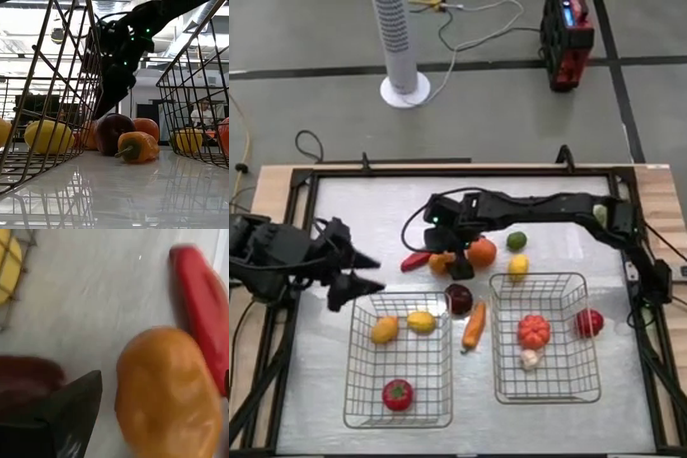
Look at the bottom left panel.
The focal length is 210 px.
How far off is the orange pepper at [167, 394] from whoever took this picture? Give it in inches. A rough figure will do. approximately 4 inches
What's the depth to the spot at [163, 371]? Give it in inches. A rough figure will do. approximately 4 inches
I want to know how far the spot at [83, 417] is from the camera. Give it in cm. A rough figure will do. approximately 8 centimetres
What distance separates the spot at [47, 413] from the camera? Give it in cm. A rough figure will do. approximately 7 centimetres
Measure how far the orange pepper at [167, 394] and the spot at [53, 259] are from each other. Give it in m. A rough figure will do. approximately 0.16 metres
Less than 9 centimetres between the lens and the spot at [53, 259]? no
